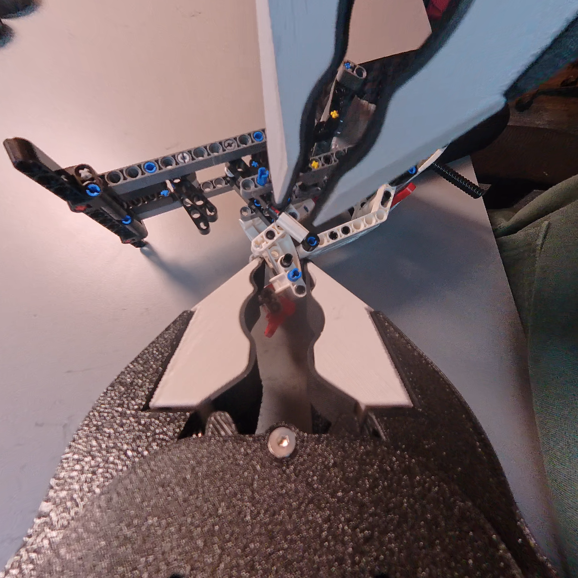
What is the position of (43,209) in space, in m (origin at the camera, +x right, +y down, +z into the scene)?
(-0.182, -0.059, 0.180)

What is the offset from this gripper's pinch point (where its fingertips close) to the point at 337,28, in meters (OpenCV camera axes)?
(0.011, -0.048, -0.095)

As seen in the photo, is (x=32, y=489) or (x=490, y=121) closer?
(x=32, y=489)

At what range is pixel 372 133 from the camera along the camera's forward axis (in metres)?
0.073

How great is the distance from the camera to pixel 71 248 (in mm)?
171

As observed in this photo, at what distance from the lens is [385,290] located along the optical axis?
0.175 meters

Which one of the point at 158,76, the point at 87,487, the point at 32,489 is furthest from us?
the point at 158,76

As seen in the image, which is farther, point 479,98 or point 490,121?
point 490,121

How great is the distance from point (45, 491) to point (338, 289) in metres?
0.181

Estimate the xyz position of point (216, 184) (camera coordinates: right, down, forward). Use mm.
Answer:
(-42, -61, 142)

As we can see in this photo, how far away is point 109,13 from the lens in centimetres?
26.4

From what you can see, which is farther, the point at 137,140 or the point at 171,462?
the point at 137,140

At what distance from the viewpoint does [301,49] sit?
0.203ft

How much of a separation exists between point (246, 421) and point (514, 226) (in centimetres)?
25.1

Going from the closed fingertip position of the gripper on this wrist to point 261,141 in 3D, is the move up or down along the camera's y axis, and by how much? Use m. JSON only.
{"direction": "up", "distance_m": 0.063}

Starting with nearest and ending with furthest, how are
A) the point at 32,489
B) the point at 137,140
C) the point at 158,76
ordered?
the point at 32,489
the point at 137,140
the point at 158,76

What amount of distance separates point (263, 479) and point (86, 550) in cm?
2.9

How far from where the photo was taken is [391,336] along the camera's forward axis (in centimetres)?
8.5

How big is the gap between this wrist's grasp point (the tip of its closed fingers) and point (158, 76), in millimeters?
245

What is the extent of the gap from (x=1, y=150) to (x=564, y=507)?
44.8cm

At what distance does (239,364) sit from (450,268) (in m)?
0.180

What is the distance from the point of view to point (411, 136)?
6.9 centimetres

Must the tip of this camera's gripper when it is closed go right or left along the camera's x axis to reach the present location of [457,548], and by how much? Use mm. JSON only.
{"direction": "right", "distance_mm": 27}

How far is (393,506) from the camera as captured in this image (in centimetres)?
4.3

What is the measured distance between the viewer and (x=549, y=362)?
0.142 meters

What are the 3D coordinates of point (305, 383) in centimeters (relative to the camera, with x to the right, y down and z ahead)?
(1.0, 5.9, 15.0)

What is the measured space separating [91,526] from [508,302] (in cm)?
23.8
